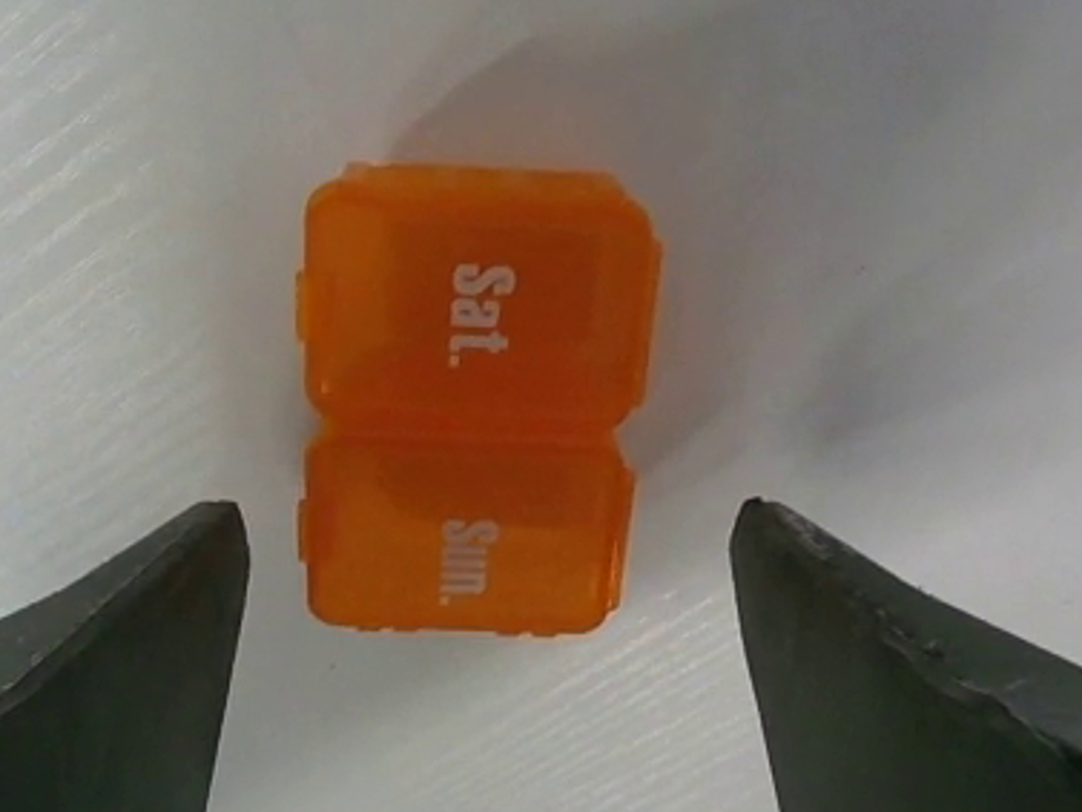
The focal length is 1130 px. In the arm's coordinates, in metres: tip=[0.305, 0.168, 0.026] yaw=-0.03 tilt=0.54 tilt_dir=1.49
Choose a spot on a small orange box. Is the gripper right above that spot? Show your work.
Small orange box: pixel (420, 532)
Where the gripper would land: (486, 523)
Offset right in the image ≈ -0.008 m
Offset up in the image ≈ 0.004 m
Image right, in the arm's axes = (cos(yaw), sin(yaw)) = (cos(-0.03), sin(-0.03)) = (1.000, -0.030)
Image up, in the arm's axes = (-sin(yaw), cos(yaw)) = (0.030, 1.000)
Move = offset right * image right + offset up * image up = -0.008 * (1.000, -0.030) + 0.004 * (0.030, 1.000) = (-0.008, 0.004) m
Goal = tip + move = (0.305, 0.168) + (-0.008, 0.004) = (0.297, 0.172) m
Length of the move = sqrt((-0.008)^2 + 0.004^2) = 0.009 m
Lined up (within 0.02 m)? 0.009 < 0.02, so yes
